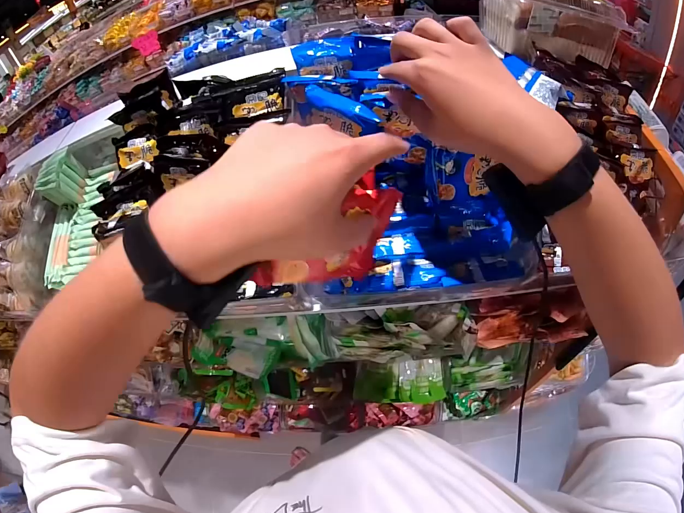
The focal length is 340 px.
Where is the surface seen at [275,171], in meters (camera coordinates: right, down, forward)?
(-0.035, -0.045, 0.172)

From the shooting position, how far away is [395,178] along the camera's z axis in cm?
39.5

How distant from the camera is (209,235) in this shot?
15.6 centimetres

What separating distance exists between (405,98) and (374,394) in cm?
70.9

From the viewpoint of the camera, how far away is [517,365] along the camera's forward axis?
2.603 ft

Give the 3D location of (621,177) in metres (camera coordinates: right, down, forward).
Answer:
(0.364, -0.105, 0.310)

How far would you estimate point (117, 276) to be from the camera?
14.8 centimetres

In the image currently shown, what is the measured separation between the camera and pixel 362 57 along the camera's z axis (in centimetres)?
34.2

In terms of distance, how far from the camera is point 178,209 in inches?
6.34

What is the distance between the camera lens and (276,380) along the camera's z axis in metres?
0.841

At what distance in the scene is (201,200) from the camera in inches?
6.38

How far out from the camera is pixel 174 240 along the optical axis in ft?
0.507

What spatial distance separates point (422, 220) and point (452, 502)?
292 millimetres

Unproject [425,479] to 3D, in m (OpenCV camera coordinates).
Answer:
(0.089, 0.224, 0.277)
